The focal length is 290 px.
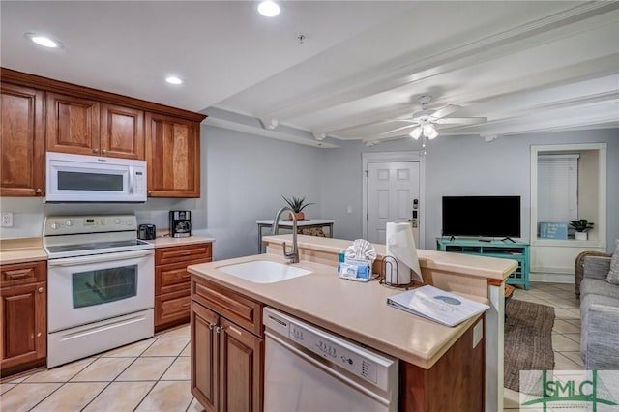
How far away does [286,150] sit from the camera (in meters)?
4.84

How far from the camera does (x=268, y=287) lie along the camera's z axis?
1370 millimetres

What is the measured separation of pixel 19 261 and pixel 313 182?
4043mm

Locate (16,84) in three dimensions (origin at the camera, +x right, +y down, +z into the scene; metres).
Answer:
(-2.23, -0.93, 2.23)

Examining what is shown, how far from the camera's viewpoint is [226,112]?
358cm

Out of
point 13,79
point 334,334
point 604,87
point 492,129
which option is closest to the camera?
point 334,334

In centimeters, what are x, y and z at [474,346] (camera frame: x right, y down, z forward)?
(66, 56, 117)

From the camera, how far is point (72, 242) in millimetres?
2619

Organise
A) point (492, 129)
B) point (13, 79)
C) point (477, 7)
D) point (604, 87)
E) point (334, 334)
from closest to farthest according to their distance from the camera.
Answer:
point (334, 334) → point (477, 7) → point (13, 79) → point (604, 87) → point (492, 129)

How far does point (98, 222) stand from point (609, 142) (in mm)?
6506

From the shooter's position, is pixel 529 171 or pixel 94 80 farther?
pixel 529 171

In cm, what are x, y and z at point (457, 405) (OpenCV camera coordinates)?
(53, 71, 103)

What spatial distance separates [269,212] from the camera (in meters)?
4.54

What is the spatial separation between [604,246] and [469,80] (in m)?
3.57

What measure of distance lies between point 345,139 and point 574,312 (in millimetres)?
3858

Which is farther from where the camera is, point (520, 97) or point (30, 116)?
point (520, 97)

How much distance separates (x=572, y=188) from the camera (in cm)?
466

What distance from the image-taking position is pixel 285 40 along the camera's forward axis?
1.79 m

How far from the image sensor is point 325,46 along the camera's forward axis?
6.06 feet

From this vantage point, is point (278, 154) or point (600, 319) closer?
point (600, 319)

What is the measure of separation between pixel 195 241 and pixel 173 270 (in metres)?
0.34

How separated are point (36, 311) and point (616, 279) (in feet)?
16.2

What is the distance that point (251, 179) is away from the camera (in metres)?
4.28
